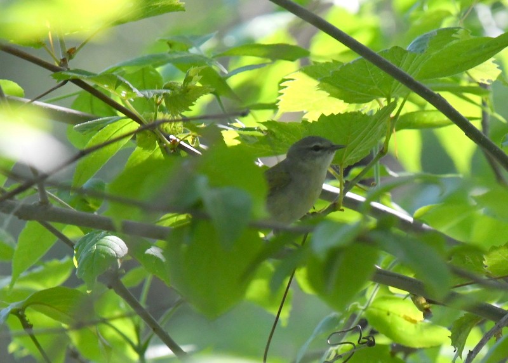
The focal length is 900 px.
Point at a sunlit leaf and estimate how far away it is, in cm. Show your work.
Position in the image: (268, 51)
Edges: (216, 54), (308, 52)
Size in the image = √((308 − 216)² + (54 − 52)²) = 92 px
Actual size ≈ 6.0 cm
Distance = focal length × actual size / size in the image = 900 × 6.0 / 92 = 58.7 cm
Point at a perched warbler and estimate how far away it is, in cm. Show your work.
Position in the image: (299, 178)
Edges: (274, 219), (323, 138)
Size in the image = √((323 − 274)² + (219 − 138)²) = 95 px
Actual size ≈ 7.6 cm
Distance = focal length × actual size / size in the image = 900 × 7.6 / 95 = 72.0 cm
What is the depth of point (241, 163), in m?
0.368
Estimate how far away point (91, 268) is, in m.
0.497
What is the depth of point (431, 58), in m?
0.498
